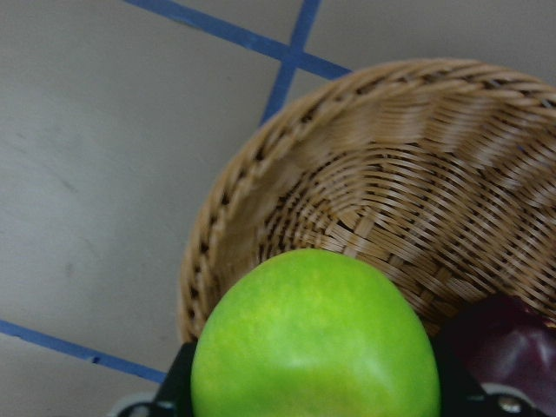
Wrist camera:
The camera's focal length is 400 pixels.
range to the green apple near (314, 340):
5 inches
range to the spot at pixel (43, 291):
11 inches
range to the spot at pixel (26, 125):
10 inches
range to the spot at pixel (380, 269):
10 inches
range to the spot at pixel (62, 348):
11 inches
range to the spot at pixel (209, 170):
10 inches
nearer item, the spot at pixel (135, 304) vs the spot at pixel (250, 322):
the spot at pixel (250, 322)
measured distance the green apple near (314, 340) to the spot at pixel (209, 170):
6 inches
